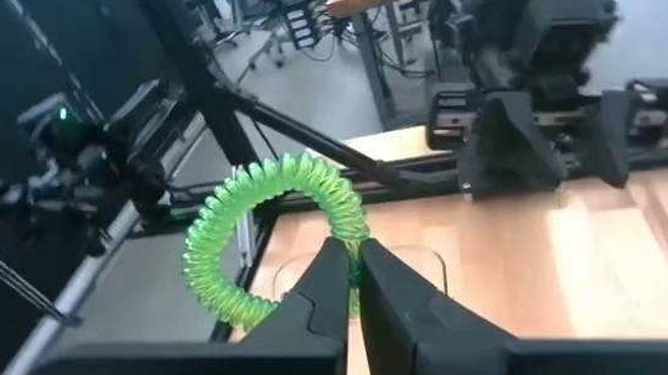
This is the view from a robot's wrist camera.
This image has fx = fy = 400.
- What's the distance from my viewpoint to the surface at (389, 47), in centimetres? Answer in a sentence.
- Measured from the camera, the surface at (389, 47) is 261.9 centimetres away.
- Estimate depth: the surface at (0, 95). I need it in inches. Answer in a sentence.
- The range from the camera to the surface at (0, 95) is 76.0 inches.
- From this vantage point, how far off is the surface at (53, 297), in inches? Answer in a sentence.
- The surface at (53, 297) sits 76.1 inches from the camera.
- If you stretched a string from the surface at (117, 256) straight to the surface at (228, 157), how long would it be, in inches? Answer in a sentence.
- A straight line from the surface at (117, 256) to the surface at (228, 157) would be 76.2 inches long.
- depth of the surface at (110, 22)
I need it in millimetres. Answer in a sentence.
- The surface at (110, 22) sits 2779 millimetres from the camera.
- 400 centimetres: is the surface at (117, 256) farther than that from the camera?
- No
